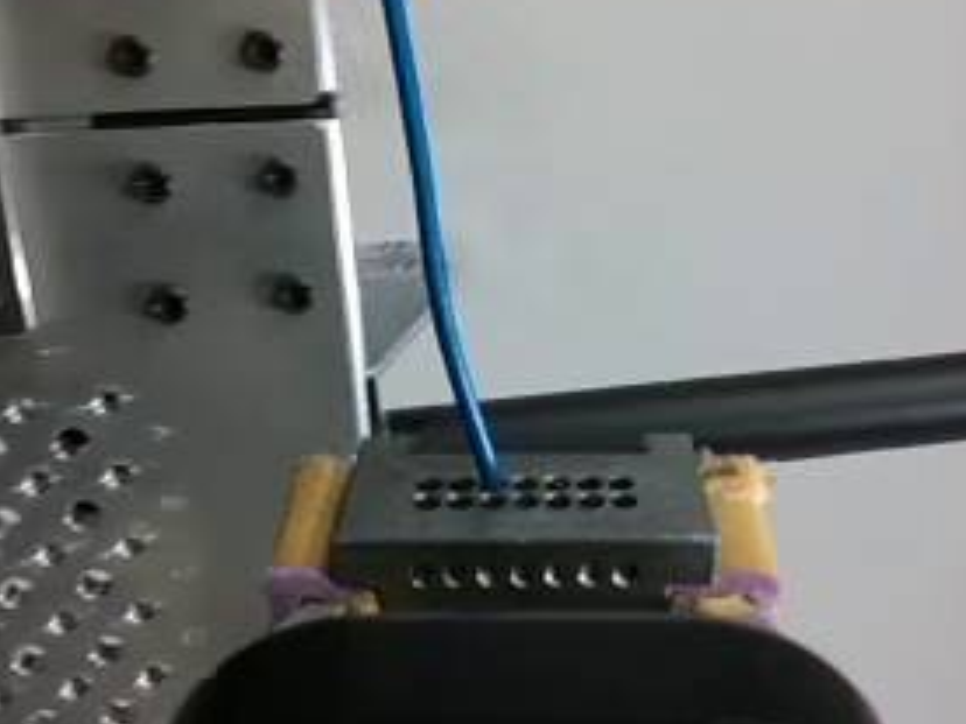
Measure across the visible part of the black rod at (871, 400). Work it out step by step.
Real size: about 2.9 cm
Edges: (868, 362), (877, 449)
Apparent size = sqrt((877 - 868)^2 + (449 - 362)^2) = 87 px
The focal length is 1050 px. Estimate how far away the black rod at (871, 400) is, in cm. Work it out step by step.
Depth = focal length * real size / apparent size = 1050 * 2.9 / 87 = 35.0 cm
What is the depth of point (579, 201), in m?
0.332
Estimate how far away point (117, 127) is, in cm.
25.5
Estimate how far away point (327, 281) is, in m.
0.272
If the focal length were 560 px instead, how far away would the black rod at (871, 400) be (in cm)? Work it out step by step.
Depth = focal length * real size / apparent size = 560 * 2.9 / 87 = 18.7 cm
